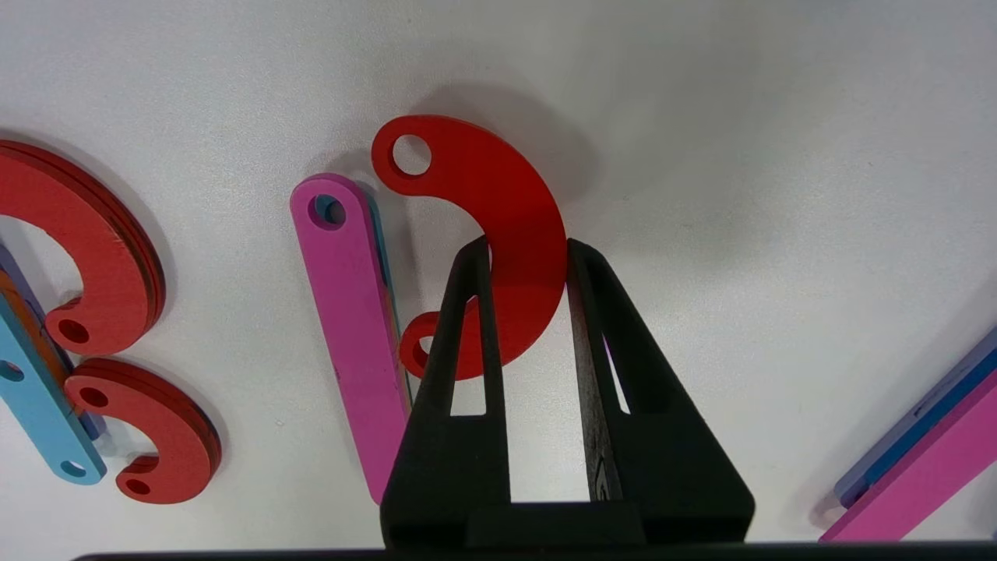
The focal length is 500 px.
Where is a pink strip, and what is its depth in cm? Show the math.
Location: (350, 312)
Edges: (327, 344), (395, 327)
Size in pixels = √((395 − 327)² + (344 − 327)²) = 70 px
Actual size ≈ 2.2 cm
Depth = focal length × actual size / size in pixels = 500 × 2.2 / 70 = 15.7 cm
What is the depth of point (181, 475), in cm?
19.5
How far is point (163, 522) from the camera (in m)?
0.227
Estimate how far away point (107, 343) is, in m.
0.163
